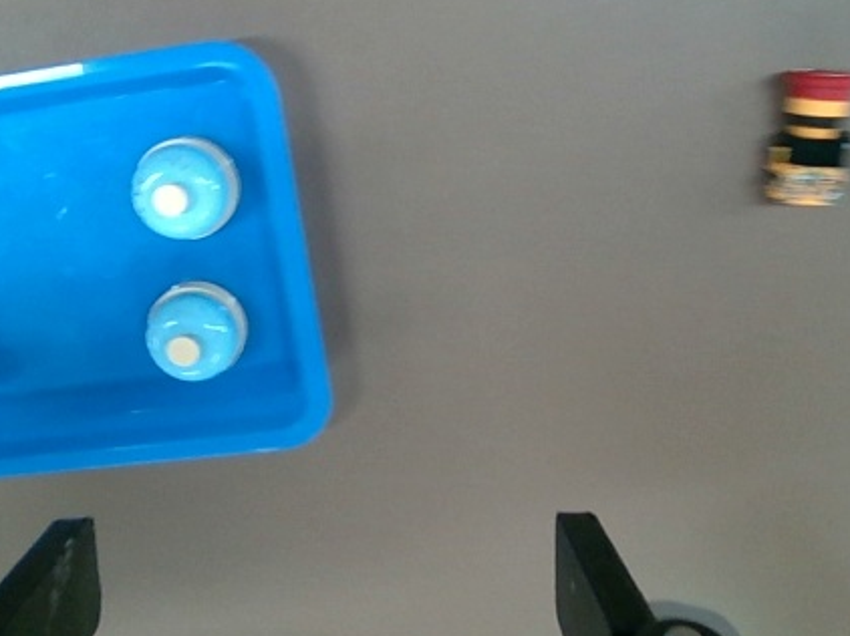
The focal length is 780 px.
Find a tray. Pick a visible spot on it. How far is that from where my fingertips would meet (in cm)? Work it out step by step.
Where the fingertips would meet: pixel (326, 530), depth ≈ 16.4 cm
Tray: pixel (39, 272), depth ≈ 52.2 cm
Ahead = object depth - fingertip depth = 52.2 - 16.4 = 35.8 cm
Right of the fingertips ≈ -21.7 cm
Down from the fingertips ≈ -4.2 cm
Total distance = sqrt(ahead^2 + right^2 + down^2) = sqrt(35.8^2 + (-21.7)^2 + (-4.2)^2) = 42.1 cm
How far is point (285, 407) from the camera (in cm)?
52.0
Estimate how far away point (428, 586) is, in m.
0.571
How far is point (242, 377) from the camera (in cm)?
53.2
